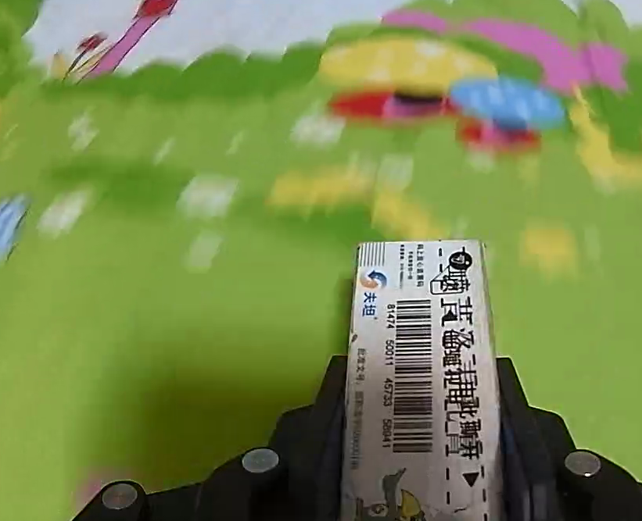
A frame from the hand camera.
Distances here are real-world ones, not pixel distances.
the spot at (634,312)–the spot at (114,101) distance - 248 mm.
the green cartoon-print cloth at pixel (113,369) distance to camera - 137 mm.
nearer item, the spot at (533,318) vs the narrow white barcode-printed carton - The narrow white barcode-printed carton.
